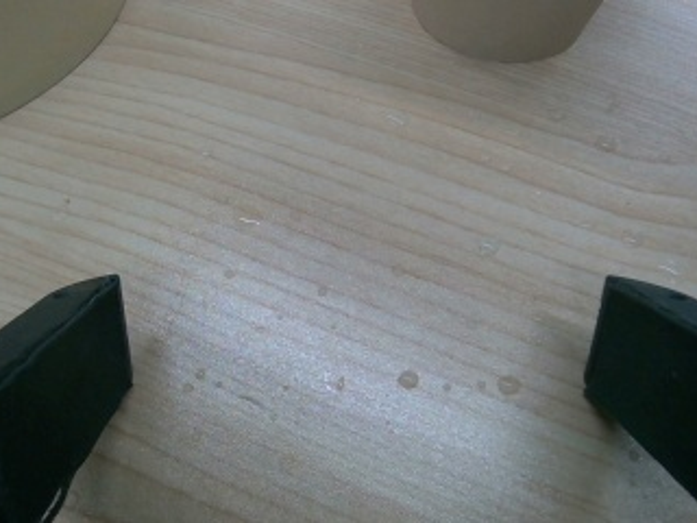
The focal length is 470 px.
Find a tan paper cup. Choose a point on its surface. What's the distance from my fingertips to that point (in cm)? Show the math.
Where the fingertips would meet: pixel (351, 289), depth ≈ 11.2 cm
Tan paper cup: pixel (493, 29), depth ≈ 12.9 cm
Forward = object depth - fingertip depth = 12.9 - 11.2 = 1.7 cm
Right of the fingertips ≈ 4.0 cm
Down from the fingertips ≈ -7.0 cm
Total distance = √(forward² + right² + down²) = √(1.7² + 4.0² + (-7.0)²) = 8.2 cm
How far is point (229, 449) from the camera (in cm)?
9.3
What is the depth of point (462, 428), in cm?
9.4
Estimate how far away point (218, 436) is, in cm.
9.4
